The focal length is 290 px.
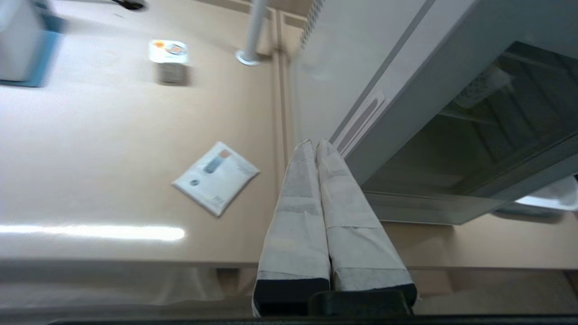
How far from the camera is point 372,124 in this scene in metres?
0.333

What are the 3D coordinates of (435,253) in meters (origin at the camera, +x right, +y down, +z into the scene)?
(0.306, 0.182, 0.605)

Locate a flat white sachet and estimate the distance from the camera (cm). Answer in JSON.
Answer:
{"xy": [215, 177], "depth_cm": 54.5}

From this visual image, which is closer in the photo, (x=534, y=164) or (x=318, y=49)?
(x=534, y=164)

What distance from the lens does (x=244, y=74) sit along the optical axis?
2.378ft

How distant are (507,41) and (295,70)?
1.606 feet

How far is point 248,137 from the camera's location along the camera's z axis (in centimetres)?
62.2

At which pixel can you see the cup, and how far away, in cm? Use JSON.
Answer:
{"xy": [168, 61], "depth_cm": 59.3}

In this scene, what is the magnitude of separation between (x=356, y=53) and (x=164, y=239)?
0.402 meters

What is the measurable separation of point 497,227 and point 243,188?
24.09 inches

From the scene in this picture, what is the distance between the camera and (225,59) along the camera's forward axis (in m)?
0.735

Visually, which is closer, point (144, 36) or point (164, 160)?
point (164, 160)

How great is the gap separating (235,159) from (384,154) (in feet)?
0.991

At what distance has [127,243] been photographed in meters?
0.449

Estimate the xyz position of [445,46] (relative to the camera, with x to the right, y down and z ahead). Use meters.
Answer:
(0.133, -0.101, 0.246)

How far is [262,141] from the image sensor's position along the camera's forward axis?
24.65 inches

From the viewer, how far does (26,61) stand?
0.548m

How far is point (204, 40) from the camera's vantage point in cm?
75.4

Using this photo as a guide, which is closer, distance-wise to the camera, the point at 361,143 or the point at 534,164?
the point at 361,143
